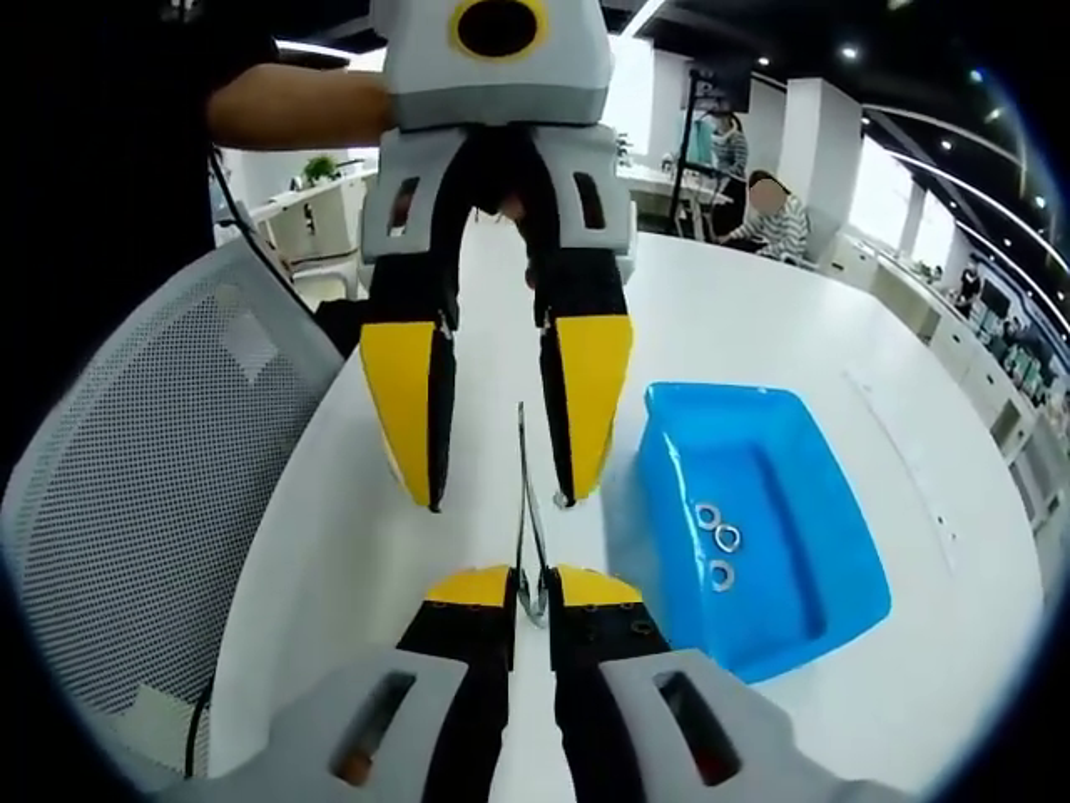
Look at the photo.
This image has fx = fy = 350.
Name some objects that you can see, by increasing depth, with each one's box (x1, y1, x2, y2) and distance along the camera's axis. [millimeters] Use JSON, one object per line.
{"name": "blue plastic tray", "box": [639, 383, 891, 683], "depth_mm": 151}
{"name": "green potted plant", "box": [303, 154, 341, 187], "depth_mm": 2384}

